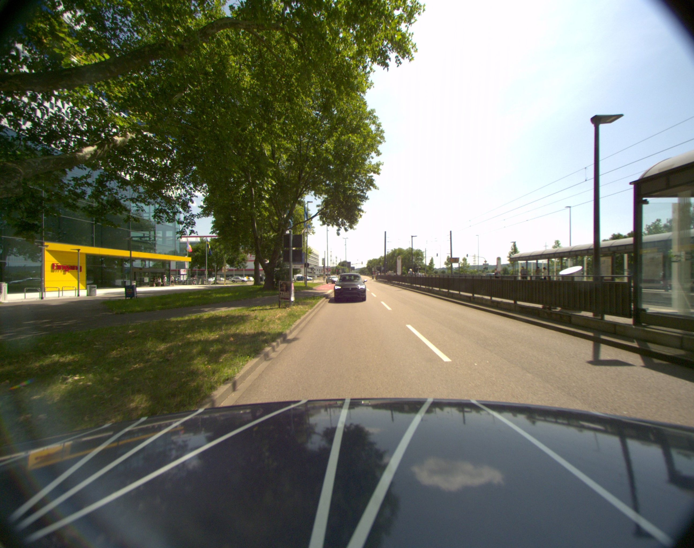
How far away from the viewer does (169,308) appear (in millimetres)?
12487

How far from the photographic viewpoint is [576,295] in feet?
19.5

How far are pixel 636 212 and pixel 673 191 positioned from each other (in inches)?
22.5

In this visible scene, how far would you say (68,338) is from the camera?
6.22 meters

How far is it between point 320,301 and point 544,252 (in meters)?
20.3

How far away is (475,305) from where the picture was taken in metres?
10.5

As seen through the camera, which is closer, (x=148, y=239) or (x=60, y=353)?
(x=60, y=353)

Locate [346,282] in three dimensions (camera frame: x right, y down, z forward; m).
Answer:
(-0.14, 0.40, 15.55)

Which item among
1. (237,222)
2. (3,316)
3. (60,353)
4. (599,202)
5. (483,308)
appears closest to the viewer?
(60,353)

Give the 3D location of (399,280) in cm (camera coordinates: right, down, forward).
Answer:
(591, 37, 2795)

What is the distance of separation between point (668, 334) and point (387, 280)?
33438 millimetres

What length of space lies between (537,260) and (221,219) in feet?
94.1

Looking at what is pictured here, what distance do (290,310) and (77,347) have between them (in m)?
6.26

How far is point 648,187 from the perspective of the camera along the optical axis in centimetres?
452

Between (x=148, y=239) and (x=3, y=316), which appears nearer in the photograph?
(x=3, y=316)

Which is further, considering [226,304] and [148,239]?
[148,239]

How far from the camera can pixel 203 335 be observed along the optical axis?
6179 mm

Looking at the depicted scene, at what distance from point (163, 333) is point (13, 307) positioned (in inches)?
692

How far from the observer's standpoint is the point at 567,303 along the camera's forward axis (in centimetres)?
619

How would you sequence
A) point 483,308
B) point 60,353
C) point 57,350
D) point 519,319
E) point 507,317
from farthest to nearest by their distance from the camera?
point 483,308
point 507,317
point 519,319
point 57,350
point 60,353

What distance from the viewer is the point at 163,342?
18.1 feet

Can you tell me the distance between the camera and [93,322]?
962cm

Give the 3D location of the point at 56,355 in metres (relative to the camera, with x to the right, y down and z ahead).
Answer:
(-5.49, 1.47, 4.58)
